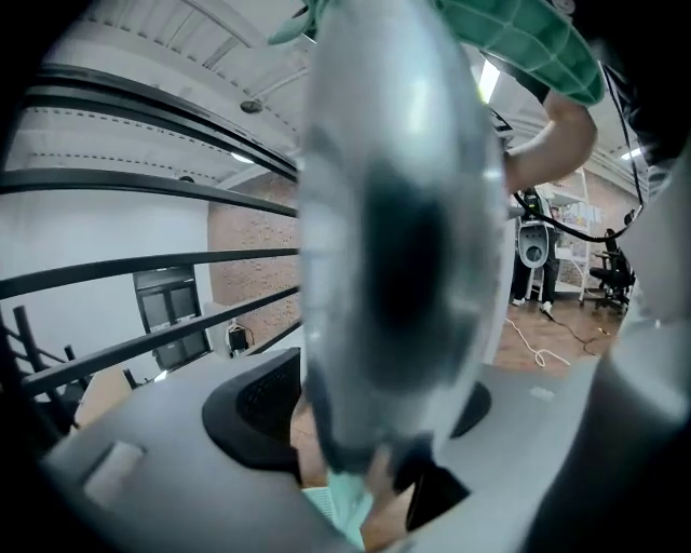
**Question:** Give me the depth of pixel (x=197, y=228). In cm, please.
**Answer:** Around 410.4 centimetres.

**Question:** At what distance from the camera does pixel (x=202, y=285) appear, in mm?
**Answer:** Close to 4535 millimetres.

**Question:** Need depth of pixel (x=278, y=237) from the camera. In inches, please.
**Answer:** That's 134.5 inches.

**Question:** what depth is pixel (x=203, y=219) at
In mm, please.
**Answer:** Maybe 4263 millimetres.

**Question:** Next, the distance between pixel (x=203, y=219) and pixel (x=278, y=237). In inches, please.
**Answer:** It comes to 138.1 inches.

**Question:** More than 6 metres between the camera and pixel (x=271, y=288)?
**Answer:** no

